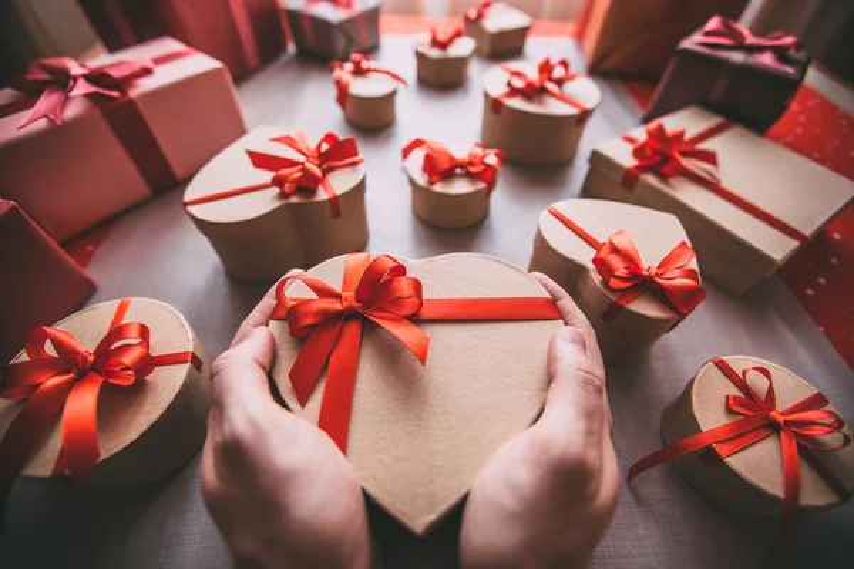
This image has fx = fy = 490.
Q1. The round gift box @ x=535, y=120 — how wide is it in reality? (Unit: metres)
A1. ~0.117 m

Q2. What would you say the width of the kraft paper gift box @ x=416, y=370 is? (Unit: metres)
A2. ~0.149 m

Q3. What is the direct line distance between the red ribbon @ x=380, y=307 and the kraft paper gift box @ x=416, y=370? (Unit: metres)
A3. ~0.042 m

Q4. Please tell me whether the rectangular gift box @ x=729, y=83 or the kraft paper gift box @ x=416, y=370 is farther from the camera.
A4. the rectangular gift box

